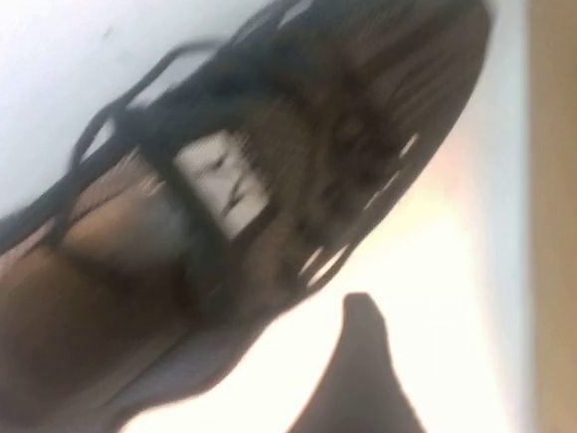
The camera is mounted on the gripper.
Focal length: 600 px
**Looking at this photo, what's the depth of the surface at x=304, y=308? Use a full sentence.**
From where the picture was taken, the surface at x=304, y=308 is about 26.6 cm away.

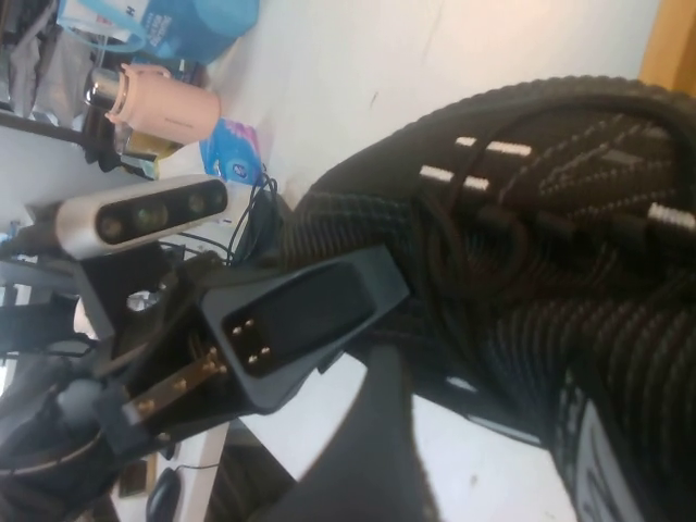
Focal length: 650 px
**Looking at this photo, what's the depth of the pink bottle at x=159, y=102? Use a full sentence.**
From where the picture was taken, the pink bottle at x=159, y=102 is about 106.2 cm away.

